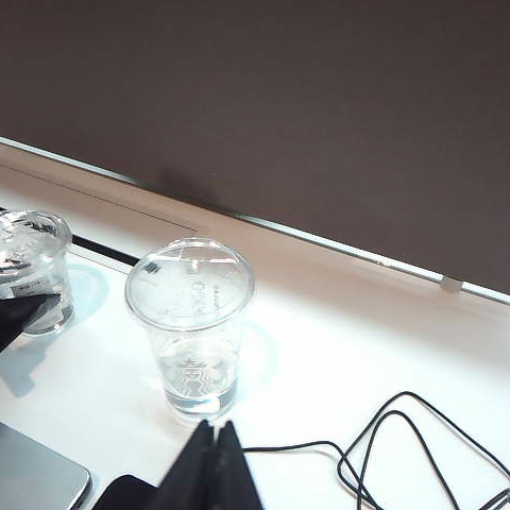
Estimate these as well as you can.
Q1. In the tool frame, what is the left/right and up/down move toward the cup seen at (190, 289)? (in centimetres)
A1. Left 5.0 centimeters, down 12.7 centimeters

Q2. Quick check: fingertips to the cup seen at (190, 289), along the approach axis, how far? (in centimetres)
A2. Around 22.7 centimeters

